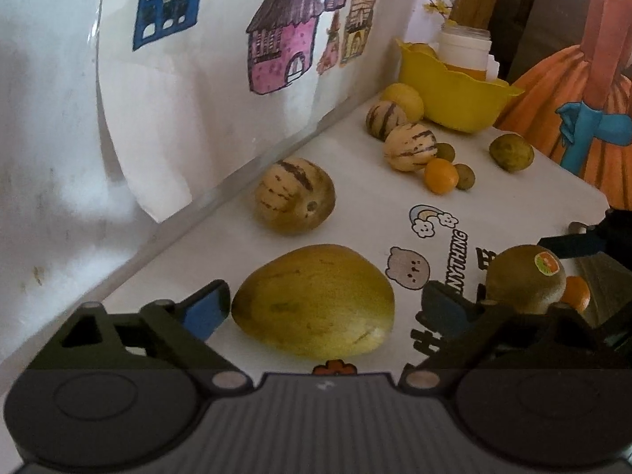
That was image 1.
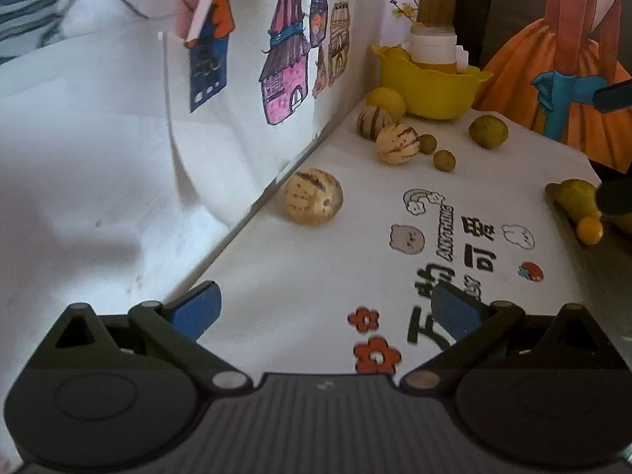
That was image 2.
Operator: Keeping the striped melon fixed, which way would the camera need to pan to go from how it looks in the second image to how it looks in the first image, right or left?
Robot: left
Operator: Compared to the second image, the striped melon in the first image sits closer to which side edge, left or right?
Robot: right
